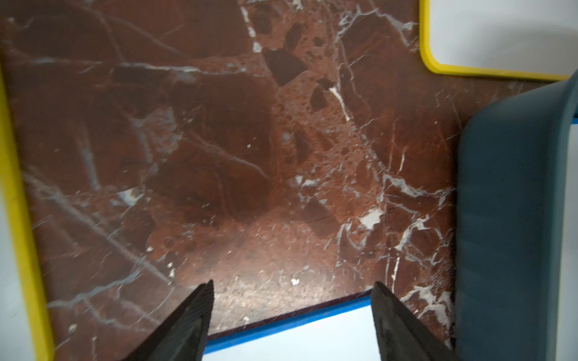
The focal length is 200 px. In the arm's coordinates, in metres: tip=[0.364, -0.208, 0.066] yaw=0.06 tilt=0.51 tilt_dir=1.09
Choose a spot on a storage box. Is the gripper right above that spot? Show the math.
Storage box: pixel (506, 218)
Going straight down, the gripper lands at: (267, 251)
Offset right in the picture ≈ 0.168 m
Offset up in the picture ≈ 0.020 m
Picture right, in the arm's axes = (cos(yaw), sin(yaw)) = (cos(0.06), sin(0.06)) = (0.998, 0.060)
Picture up, in the arm's axes = (-sin(yaw), cos(yaw)) = (-0.060, 0.998)
Move = offset right · picture right + offset up · picture up = 0.168 · (0.998, 0.060) + 0.020 · (-0.060, 0.998) = (0.166, 0.030) m
Goal = tip + move = (0.364, -0.208) + (0.166, 0.030) = (0.530, -0.178) m
Length of the move = √(0.166² + 0.030²) = 0.169 m
Lined up (within 0.02 m)? 0.169 ≥ 0.02, so no
